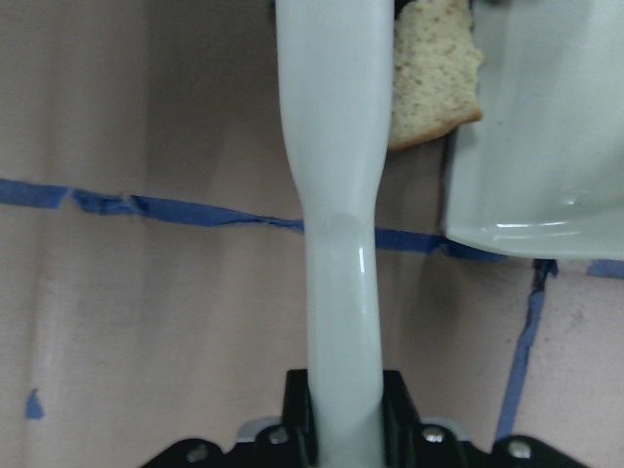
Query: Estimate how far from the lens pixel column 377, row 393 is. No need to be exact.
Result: 13 cm
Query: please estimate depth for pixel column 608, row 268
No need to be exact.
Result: 25 cm
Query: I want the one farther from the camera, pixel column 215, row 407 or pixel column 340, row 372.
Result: pixel column 215, row 407
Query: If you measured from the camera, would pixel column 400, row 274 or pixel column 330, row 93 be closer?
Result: pixel column 330, row 93
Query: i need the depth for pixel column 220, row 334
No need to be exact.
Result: 21 cm
